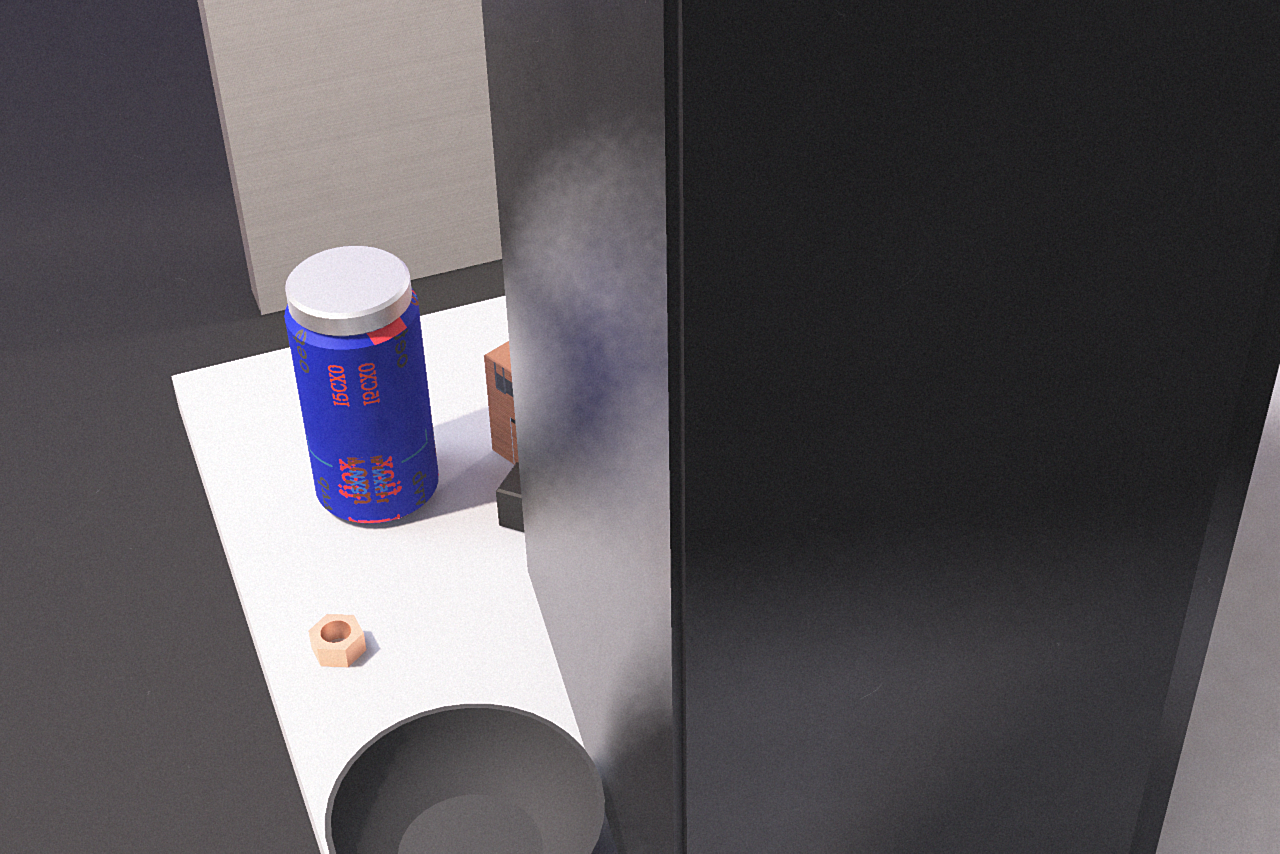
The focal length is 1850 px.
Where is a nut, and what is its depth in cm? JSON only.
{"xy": [333, 631], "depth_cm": 98.6}
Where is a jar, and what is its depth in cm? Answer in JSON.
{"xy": [362, 383], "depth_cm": 98.8}
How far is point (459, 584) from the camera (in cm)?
102.1
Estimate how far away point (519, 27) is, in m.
0.723
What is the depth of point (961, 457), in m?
0.620
